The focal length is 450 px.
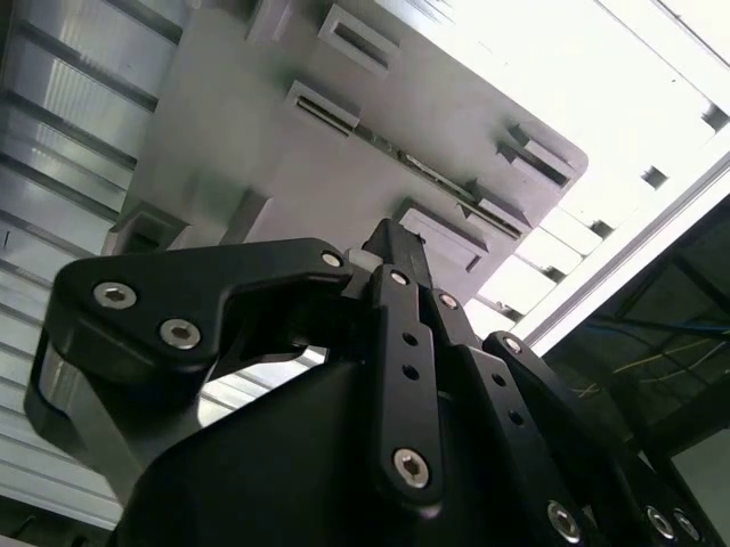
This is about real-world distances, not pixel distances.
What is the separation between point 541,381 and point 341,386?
5.5 cm

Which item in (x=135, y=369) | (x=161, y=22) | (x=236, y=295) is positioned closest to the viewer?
(x=135, y=369)

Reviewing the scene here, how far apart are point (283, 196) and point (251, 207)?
0.80 inches

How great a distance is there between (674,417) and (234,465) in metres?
1.559

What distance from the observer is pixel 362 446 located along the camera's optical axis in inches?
2.71

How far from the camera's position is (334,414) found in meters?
0.078

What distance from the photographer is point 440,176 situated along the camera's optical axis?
25.3cm

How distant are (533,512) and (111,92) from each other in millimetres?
272

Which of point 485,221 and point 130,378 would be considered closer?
point 130,378

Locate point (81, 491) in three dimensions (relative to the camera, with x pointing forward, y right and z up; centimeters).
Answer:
(44.5, -28.1, -22.1)

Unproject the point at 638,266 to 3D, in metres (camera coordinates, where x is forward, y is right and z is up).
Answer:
(0.287, 0.176, 0.003)

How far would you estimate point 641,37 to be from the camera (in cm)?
22.1

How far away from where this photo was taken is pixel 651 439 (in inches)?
48.82

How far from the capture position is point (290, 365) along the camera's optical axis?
34.9 centimetres

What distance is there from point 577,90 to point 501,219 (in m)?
0.077

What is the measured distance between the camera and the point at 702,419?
122.6cm

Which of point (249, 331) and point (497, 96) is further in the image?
point (497, 96)

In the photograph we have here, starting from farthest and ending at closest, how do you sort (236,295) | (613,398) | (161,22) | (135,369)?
1. (613,398)
2. (161,22)
3. (236,295)
4. (135,369)

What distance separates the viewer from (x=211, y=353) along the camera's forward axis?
0.073 m

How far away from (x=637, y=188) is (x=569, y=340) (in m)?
1.208

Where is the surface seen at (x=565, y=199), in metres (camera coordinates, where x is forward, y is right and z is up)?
(0.268, 0.120, 0.042)

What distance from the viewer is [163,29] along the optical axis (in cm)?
22.5

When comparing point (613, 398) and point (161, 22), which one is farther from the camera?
point (613, 398)
